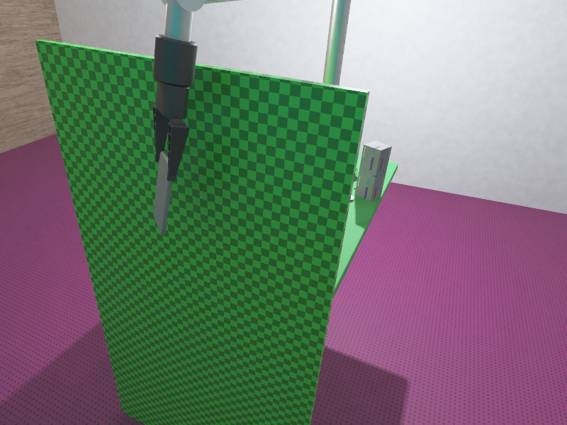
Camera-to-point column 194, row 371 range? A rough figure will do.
Approximately 1.2 m.
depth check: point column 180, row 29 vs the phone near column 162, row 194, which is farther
It's the phone near column 162, row 194.
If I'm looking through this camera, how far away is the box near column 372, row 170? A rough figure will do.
That's 1.3 m.
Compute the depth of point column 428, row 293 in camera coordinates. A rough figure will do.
Roughly 2.3 m.
